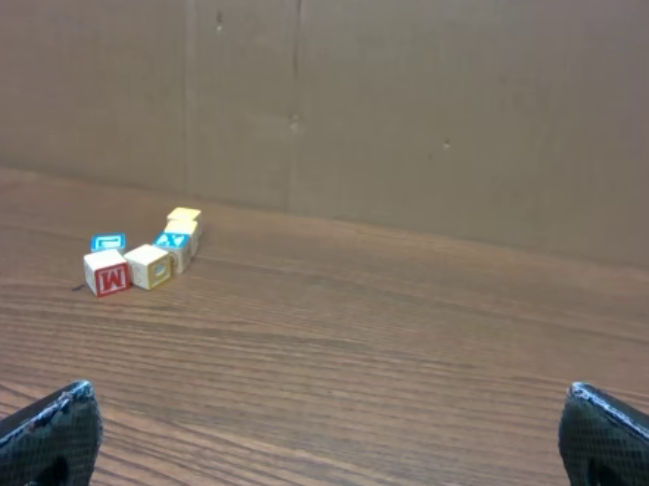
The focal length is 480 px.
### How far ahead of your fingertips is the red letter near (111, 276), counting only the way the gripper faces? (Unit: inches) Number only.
12.1

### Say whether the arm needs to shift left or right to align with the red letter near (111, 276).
left

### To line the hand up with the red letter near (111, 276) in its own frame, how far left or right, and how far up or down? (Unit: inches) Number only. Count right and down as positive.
-7.9, 5.7

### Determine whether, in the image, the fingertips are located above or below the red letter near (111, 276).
below

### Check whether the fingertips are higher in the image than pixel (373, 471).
yes

